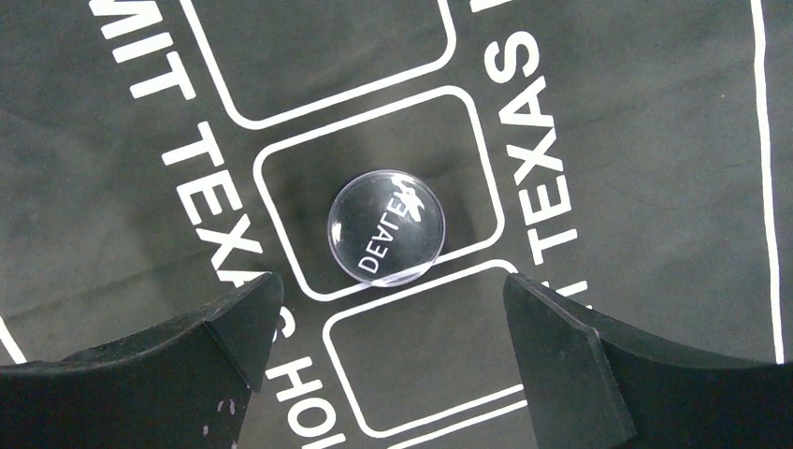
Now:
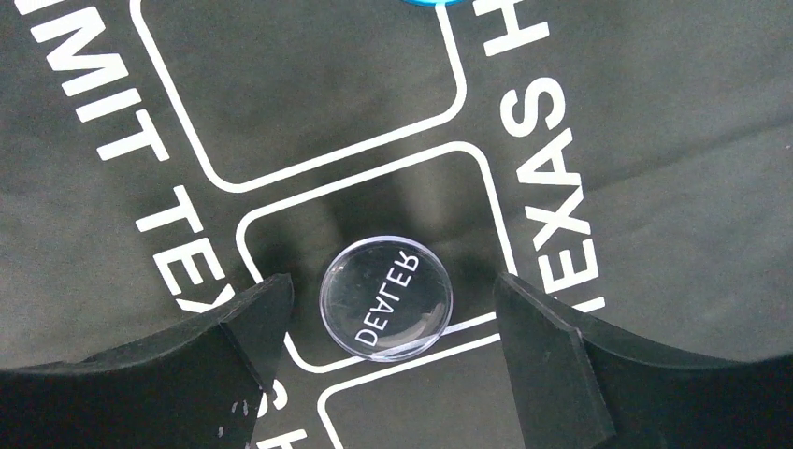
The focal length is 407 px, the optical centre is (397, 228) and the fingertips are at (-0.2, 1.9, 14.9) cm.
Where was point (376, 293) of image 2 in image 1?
[377, 222]
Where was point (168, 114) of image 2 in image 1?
[196, 57]
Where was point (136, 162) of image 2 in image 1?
[165, 100]
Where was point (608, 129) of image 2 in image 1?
[575, 77]
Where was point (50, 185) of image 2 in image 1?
[86, 120]
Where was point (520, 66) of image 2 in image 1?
[500, 22]
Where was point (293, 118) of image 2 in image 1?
[306, 62]
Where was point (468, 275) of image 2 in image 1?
[458, 206]
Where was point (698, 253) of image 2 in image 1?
[655, 190]
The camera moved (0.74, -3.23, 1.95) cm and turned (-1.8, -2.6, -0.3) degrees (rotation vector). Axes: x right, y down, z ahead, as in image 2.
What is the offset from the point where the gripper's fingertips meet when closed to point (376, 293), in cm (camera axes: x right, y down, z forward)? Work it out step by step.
Match in image 1: (377, 222)
Lens distortion: small
Without the rotation = (377, 222) rotated by (1.8, 2.6, 0.3) degrees = (396, 209)
Shift in y = 209 - 293 = -84 px
Pixels from centre = 209 - 228 = -19 px
Depth = (focal length * move down - pixels from centre * move ahead) / shift = (407 * (-3.23) - (-19) * 1.95) / (-84) = (-1314.61 - (-37.05)) / (-84) = -1277.56 / (-84) = 15.2 cm
Right of the camera = (x - centre x) * depth / focal length = (376 - 397) * 15.2 / 407 = -0.8 cm
Down from the camera = (y - centre y) * depth / focal length = (293 - 228) * 15.2 / 407 = 2.4 cm
Offset = (right, down, depth) - fingertips = (-0.8, 2.4, 15.2) - (-0.2, 1.9, 14.9) = (-0.6, 0.5, 0.3) cm
Between the fingers? yes
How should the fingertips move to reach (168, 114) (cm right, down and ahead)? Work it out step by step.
Match in image 1: (196, 57)
Lens distortion: small
Without the rotation = (196, 57) rotated by (1.8, 2.6, 0.3) degrees = (217, 45)
Shift in y = 45 - 114 = -69 px
Pixels from centre = 45 - 228 = -183 px
Depth = (focal length * move down - pixels from centre * move ahead) / shift = (407 * (-3.23) - (-183) * 1.95) / (-69) = (-1314.61 - (-356.85)) / (-69) = -957.76 / (-69) = 13.9 cm
Right of the camera = (x - centre x) * depth / focal length = (168 - 397) * 13.9 / 407 = -7.8 cm
Down from the camera = (y - centre y) * depth / focal length = (114 - 228) * 13.9 / 407 = -3.9 cm
Offset = (right, down, depth) - fingertips = (-7.8, -3.9, 13.9) - (-0.2, 1.9, 14.9) = (-7.6, -5.8, -1.0) cm
Between the fingers? no
